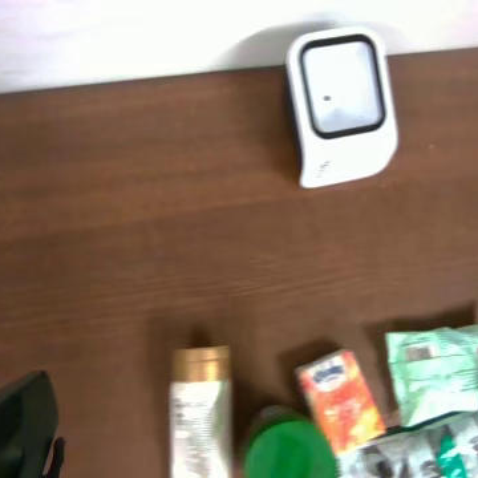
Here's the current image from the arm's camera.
To get the pale green printed pouch seen at (x=444, y=357) out of the picture by the shortest sideways route, do I slide it right or left? Right.
To bring the white barcode scanner seen at (x=340, y=86) horizontally closer to the pale green printed pouch seen at (x=444, y=357), is moving it leftward in the image the wrong way? Yes.
